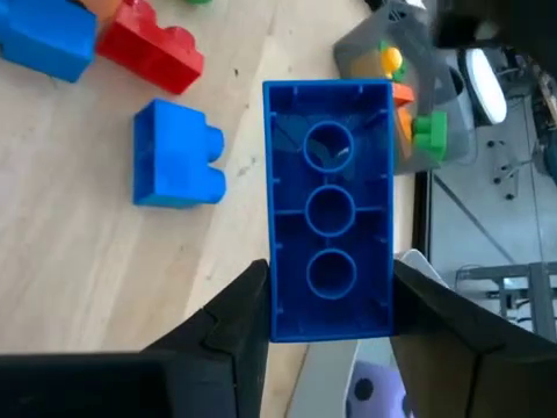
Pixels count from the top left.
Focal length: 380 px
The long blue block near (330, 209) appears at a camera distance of 9.7 cm.
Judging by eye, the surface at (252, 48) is 35.7 cm from the camera.
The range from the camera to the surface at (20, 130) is 21.2 cm.
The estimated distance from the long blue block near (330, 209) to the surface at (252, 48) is 30.4 cm.
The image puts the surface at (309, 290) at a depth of 9.6 cm.
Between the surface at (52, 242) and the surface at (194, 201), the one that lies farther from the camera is the surface at (194, 201).
